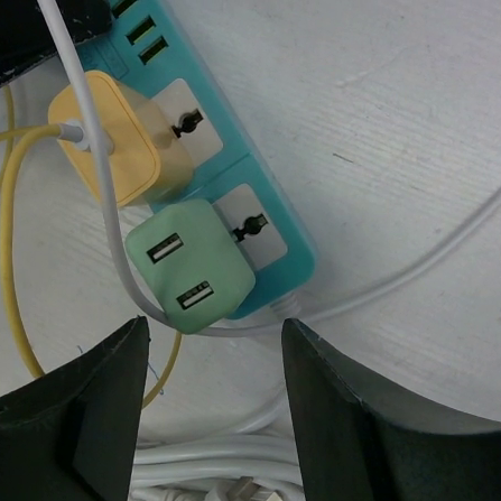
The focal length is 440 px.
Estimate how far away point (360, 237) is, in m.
0.198
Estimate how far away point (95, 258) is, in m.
0.231
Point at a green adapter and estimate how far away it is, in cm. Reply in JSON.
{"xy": [189, 268], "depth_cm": 14.1}
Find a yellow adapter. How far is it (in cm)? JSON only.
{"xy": [120, 138], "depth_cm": 14.2}
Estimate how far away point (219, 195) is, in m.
0.179
